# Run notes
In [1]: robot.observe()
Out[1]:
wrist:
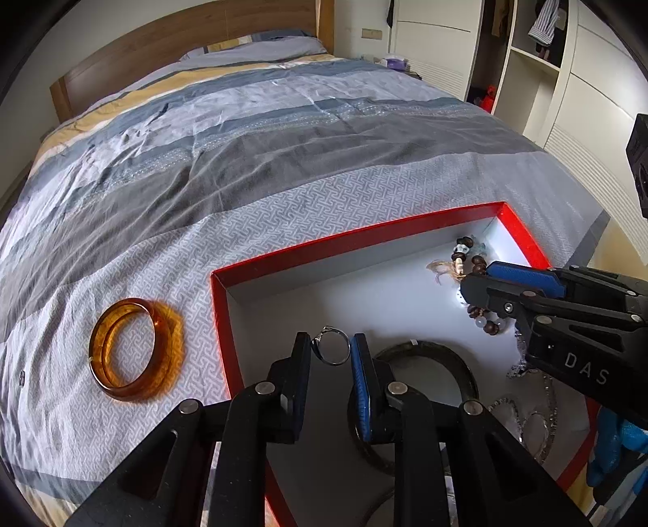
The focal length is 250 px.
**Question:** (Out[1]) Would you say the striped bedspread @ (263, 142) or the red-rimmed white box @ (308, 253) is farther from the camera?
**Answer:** The striped bedspread

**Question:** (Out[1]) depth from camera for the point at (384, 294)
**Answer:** 6 in

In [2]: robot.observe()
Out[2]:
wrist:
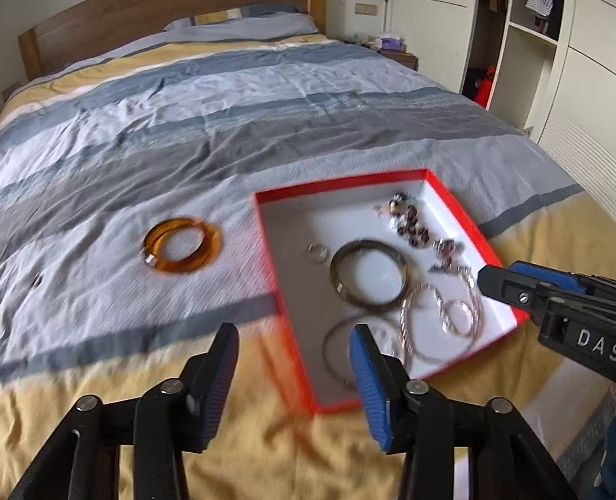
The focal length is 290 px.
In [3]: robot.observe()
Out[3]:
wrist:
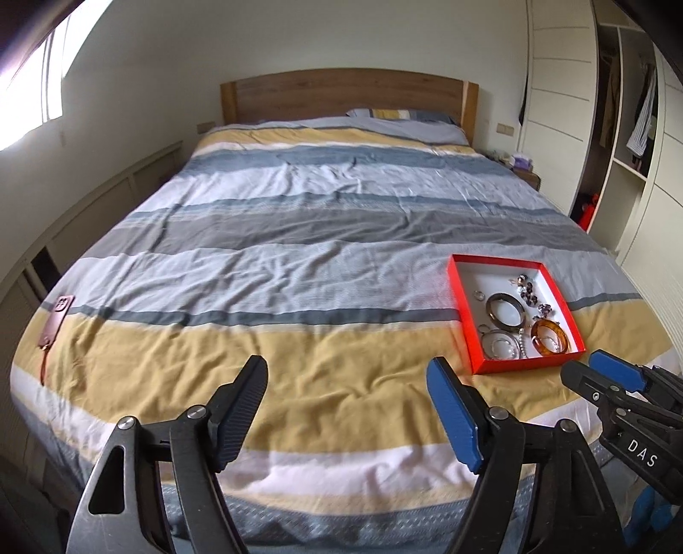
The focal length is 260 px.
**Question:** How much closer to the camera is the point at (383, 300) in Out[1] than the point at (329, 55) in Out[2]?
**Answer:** 29 in

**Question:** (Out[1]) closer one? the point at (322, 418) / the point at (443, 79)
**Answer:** The point at (322, 418)

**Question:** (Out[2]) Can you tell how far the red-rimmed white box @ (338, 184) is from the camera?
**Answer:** 12 in

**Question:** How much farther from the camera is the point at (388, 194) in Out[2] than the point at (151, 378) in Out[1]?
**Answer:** 9 in

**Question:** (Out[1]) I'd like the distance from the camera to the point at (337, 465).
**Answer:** 4 in

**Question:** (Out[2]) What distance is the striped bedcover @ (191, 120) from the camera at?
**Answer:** 20 in

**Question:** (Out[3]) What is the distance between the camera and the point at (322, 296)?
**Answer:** 16 in

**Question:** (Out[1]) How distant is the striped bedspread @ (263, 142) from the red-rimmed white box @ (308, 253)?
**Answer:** 9 in

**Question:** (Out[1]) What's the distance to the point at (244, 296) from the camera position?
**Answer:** 5 in

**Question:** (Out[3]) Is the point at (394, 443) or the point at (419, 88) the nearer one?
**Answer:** The point at (394, 443)

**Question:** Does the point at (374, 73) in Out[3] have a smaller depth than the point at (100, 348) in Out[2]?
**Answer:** No

